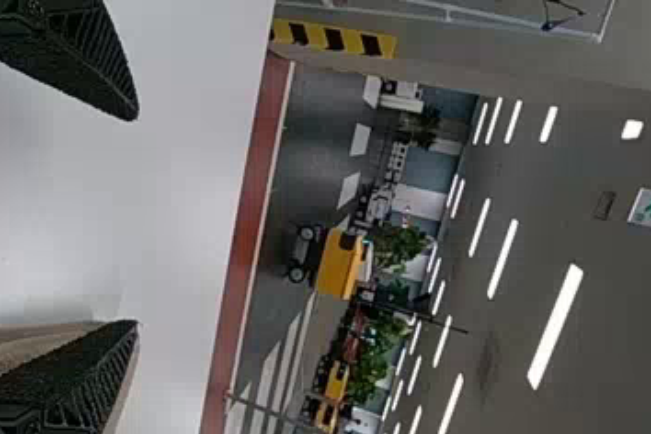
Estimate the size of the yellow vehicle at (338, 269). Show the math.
Physical size ≈ 69.6 cm
Endpoints: (332, 294), (348, 234)
Size in the image = √((348 - 332)² + (294 - 234)²) = 62 px
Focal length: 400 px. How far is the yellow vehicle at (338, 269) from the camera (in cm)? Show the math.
Depth = focal length × physical size / size in the image = 400 × 69.6 / 62 = 449.0 cm
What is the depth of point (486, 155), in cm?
949.4
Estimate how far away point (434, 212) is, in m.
14.439
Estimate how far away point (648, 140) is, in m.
3.067
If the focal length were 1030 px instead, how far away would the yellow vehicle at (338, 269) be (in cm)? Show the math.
Depth = focal length × physical size / size in the image = 1030 × 69.6 / 62 = 1156.3 cm
